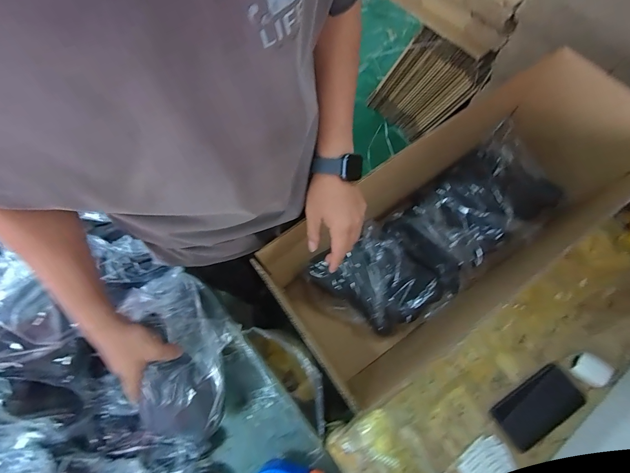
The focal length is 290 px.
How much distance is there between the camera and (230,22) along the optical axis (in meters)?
0.187

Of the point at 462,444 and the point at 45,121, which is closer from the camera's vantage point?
the point at 45,121

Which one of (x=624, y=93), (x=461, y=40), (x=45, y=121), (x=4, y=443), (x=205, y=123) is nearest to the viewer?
(x=45, y=121)

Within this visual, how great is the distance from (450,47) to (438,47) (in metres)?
0.059

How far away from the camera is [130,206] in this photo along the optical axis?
28.3cm

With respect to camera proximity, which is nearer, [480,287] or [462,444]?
[462,444]

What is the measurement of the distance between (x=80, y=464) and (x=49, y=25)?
26.87 inches

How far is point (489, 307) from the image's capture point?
0.611 metres

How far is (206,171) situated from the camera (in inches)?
10.72

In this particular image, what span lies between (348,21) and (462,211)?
1.782ft

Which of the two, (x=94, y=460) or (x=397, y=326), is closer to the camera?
(x=94, y=460)

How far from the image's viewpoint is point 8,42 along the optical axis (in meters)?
0.141

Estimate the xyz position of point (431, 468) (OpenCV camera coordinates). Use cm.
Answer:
(20.4, 40.6, 51.5)

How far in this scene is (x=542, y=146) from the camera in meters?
0.879

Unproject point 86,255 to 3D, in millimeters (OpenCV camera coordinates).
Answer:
(-336, 27, 432)

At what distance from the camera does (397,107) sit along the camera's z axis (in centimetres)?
152.8

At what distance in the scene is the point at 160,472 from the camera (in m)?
0.557

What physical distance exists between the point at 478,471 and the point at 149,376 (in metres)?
0.593

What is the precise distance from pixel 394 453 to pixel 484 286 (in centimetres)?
38.4

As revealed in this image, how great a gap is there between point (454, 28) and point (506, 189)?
0.603 m

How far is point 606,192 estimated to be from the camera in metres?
0.721

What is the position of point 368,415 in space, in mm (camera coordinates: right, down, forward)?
(102, 340, 561)

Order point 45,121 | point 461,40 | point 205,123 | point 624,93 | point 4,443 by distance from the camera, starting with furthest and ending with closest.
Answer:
point 461,40
point 624,93
point 4,443
point 205,123
point 45,121
